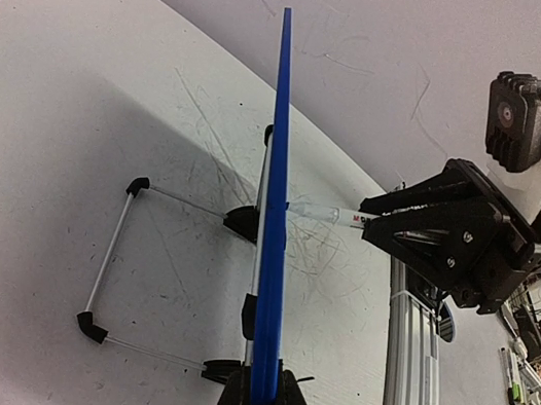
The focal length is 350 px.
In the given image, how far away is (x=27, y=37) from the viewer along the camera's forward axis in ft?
1.055

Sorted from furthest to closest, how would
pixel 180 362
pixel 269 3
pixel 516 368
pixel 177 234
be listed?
pixel 516 368 > pixel 269 3 > pixel 177 234 > pixel 180 362

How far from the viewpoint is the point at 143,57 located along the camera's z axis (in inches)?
17.44

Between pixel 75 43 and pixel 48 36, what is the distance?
0.038m

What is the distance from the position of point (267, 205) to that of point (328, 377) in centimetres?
29.4

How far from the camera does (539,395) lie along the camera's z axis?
62.6 cm

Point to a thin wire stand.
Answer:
(106, 262)

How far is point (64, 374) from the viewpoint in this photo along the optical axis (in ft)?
0.608

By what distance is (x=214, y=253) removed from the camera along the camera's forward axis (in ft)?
1.083

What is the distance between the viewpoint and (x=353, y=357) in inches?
14.30

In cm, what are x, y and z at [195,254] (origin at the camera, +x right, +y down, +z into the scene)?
(-6.9, 4.8, 31.5)

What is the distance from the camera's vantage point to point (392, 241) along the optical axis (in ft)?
0.643

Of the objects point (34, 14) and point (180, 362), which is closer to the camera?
point (180, 362)

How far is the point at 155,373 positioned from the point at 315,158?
0.431 m

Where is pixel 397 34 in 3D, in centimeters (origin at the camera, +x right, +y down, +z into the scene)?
(22.7, -29.8, 54.7)

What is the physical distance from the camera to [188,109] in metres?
0.437

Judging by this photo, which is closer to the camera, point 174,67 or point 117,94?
point 117,94

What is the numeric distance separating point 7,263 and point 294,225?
32.3 cm
